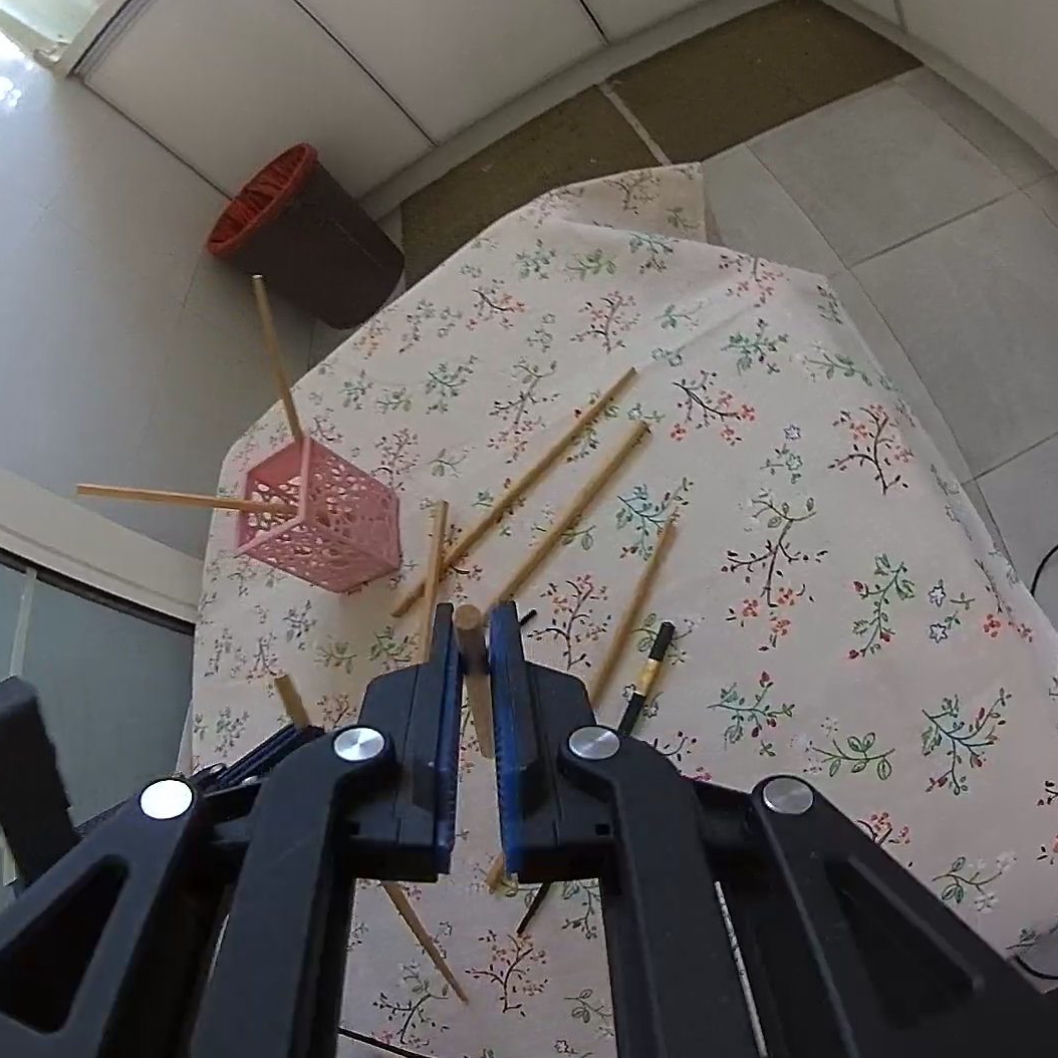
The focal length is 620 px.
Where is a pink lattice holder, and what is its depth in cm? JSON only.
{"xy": [338, 540], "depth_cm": 41.1}
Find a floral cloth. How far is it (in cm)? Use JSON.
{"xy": [863, 644], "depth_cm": 25.3}
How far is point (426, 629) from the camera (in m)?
0.40
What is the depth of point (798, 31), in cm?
80.1
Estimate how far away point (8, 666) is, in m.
0.41
